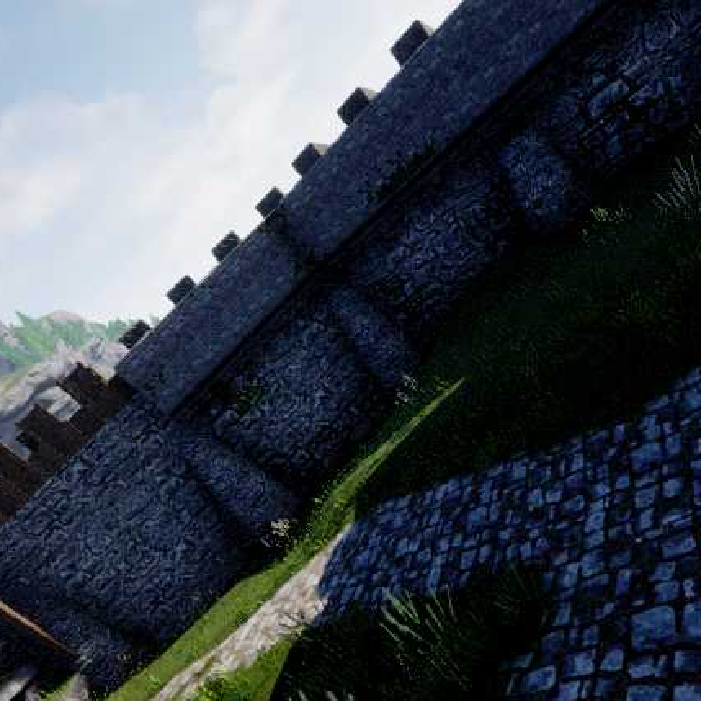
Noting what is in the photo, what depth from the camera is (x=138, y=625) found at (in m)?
20.2

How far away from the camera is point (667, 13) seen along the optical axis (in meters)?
14.7

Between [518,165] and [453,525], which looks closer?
[453,525]

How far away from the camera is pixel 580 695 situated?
161 inches

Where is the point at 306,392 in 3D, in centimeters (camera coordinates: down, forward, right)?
(187, 2181, -183)

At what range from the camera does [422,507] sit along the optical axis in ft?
31.8

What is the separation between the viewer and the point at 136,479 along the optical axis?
20.2m

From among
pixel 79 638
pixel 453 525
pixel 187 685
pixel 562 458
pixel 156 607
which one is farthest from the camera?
pixel 156 607

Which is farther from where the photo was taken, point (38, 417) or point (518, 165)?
point (38, 417)

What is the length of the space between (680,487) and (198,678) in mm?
10505

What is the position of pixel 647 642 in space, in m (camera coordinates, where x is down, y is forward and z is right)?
(2.55, 4.18, 2.59)

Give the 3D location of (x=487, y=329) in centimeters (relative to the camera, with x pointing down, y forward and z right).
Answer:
(-55, 1537, 402)

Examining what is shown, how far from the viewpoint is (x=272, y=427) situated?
21485 millimetres

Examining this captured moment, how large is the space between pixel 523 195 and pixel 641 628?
590 inches

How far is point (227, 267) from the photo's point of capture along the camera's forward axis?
2046cm

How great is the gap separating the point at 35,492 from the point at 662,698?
21.2 metres

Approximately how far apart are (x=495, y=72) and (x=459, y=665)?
626 inches

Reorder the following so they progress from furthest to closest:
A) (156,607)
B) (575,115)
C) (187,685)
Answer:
(156,607), (575,115), (187,685)

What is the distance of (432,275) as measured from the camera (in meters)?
20.4

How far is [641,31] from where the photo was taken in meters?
15.1

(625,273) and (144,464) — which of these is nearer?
(625,273)

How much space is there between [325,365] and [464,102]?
10617mm

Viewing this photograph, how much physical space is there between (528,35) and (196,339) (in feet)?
47.0
